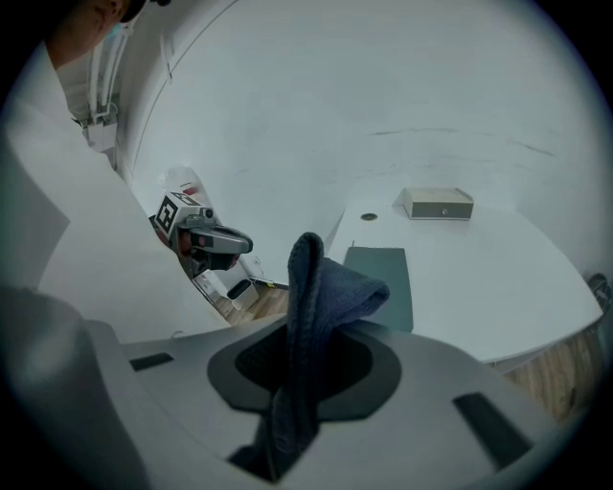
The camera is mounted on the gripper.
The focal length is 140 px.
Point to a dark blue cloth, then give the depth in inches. (315, 307), 3.2 inches
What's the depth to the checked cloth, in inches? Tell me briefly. There isn't a checked cloth in this view.
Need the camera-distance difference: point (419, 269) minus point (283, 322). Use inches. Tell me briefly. Relative to point (283, 322), point (419, 269) is further back by 7.4 inches.
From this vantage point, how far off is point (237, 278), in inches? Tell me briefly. In this image, the depth of point (237, 278) is roughly 48.1 inches.
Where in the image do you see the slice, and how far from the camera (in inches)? I'd need a view that shows the slice, and this one doesn't.
